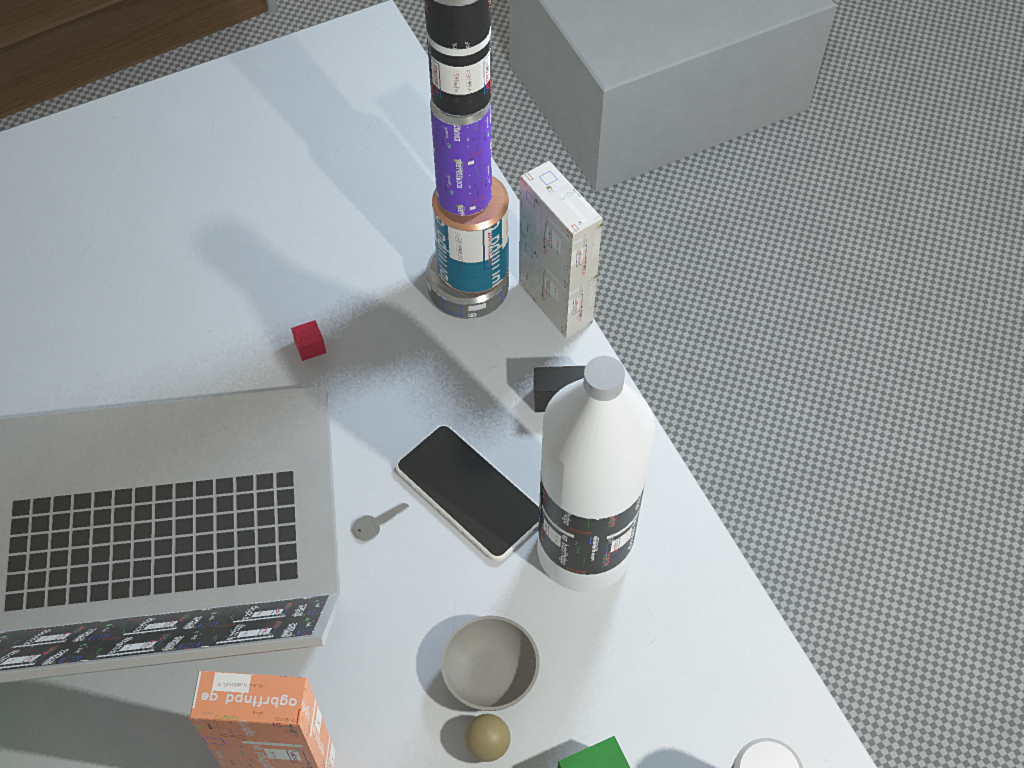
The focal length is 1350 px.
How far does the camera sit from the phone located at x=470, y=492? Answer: 4.2 ft
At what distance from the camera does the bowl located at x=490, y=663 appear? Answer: 3.9 ft
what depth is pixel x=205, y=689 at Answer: 3.2 ft
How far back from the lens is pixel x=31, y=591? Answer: 4.0 ft
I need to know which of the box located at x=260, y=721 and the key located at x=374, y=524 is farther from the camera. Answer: the key
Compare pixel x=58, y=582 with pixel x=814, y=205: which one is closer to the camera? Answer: pixel x=58, y=582
